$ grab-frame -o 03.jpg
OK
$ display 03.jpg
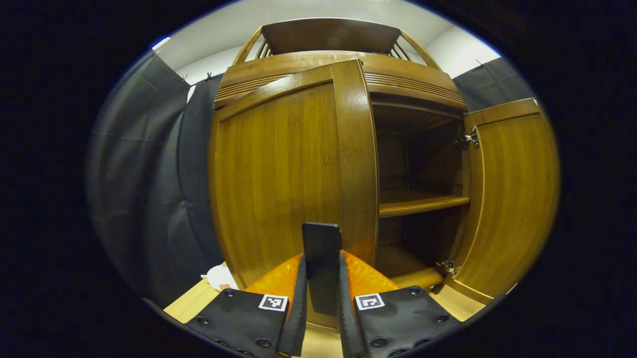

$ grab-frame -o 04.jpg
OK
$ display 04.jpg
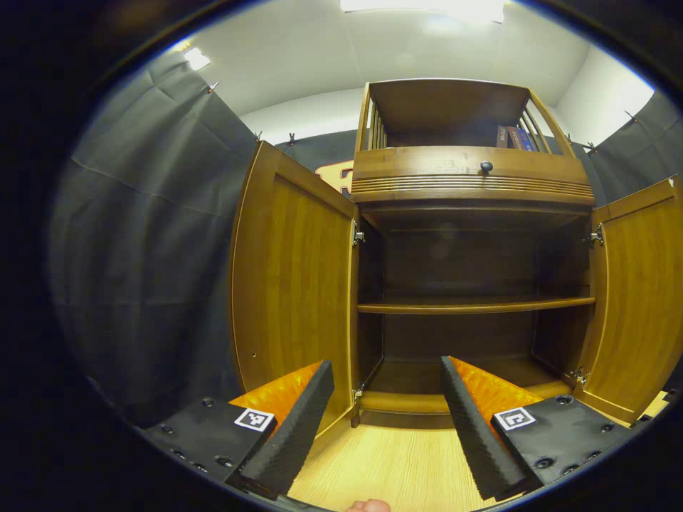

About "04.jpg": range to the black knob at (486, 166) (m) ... 0.346
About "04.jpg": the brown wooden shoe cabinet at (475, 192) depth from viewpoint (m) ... 0.366
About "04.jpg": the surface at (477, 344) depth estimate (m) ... 0.624
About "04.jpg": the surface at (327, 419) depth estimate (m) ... 0.303
